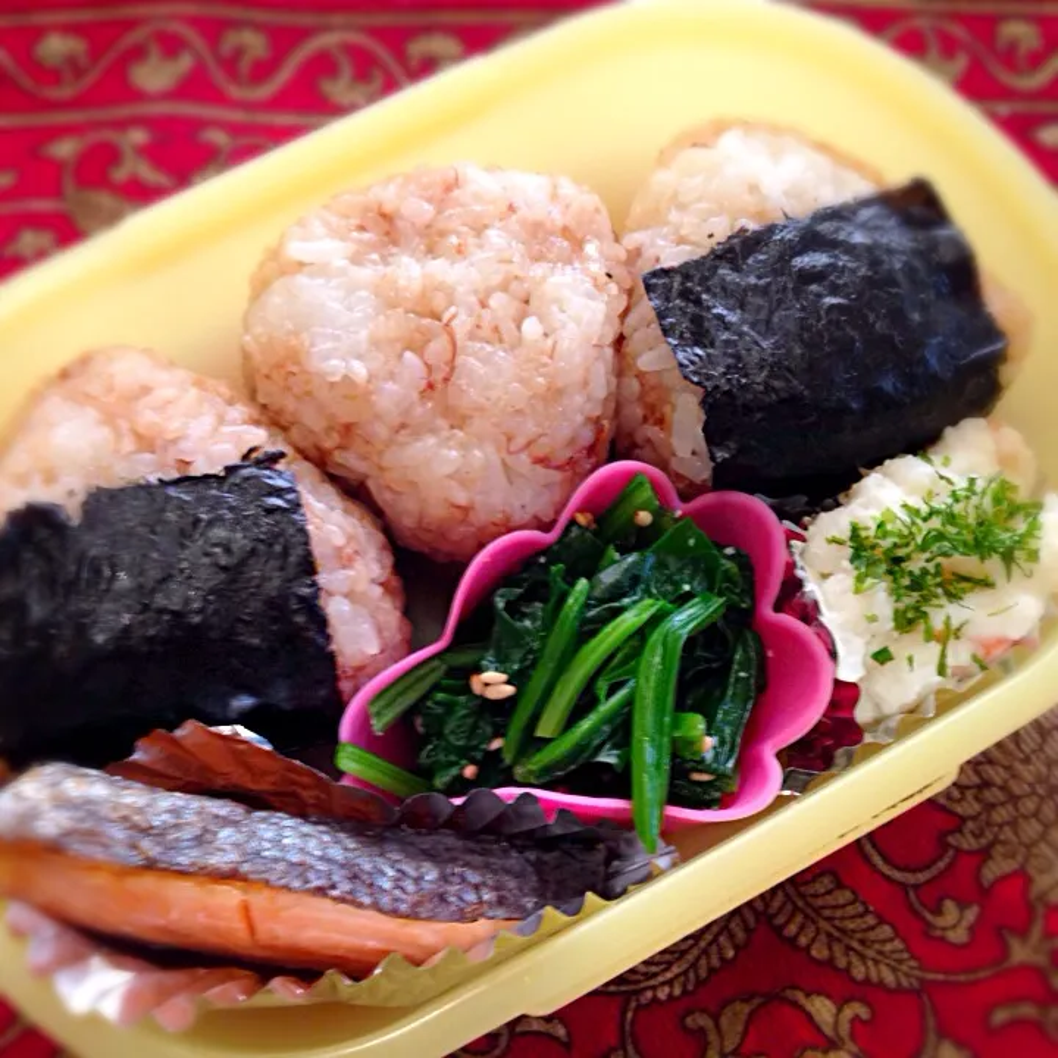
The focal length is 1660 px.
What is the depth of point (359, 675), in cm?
23.1
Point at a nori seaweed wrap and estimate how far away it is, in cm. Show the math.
Position in the image: (832, 341)
Endpoints: (697, 385), (979, 291)
Apparent span = √((979 - 697)² + (385 - 291)²) = 297 px
Physical span ≈ 4.3 cm
Depth = focal length · physical span / apparent span = 1660 · 4.3 / 297 = 24.0 cm
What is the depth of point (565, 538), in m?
0.24
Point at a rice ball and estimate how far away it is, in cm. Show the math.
Position in the image: (445, 347)
Endpoints: (357, 191), (545, 523)
Apparent span = √((545 - 357)² + (523 - 191)²) = 382 px
Physical span ≈ 5.4 cm
Depth = focal length · physical span / apparent span = 1660 · 5.4 / 382 = 23.5 cm
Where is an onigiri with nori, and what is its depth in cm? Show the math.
Position in the image: (701, 224)
Endpoints: (645, 462), (789, 132)
Apparent span = √((789 - 645)² + (462 - 132)²) = 360 px
Physical span ≈ 5.3 cm
Depth = focal length · physical span / apparent span = 1660 · 5.3 / 360 = 24.4 cm
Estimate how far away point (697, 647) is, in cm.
23.6
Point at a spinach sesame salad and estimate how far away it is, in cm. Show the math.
Position in the image: (592, 673)
Endpoints: (351, 773), (751, 603)
Apparent span = √((751 - 351)² + (773 - 603)²) = 435 px
Physical span ≈ 6.1 cm
Depth = focal length · physical span / apparent span = 1660 · 6.1 / 435 = 23.3 cm
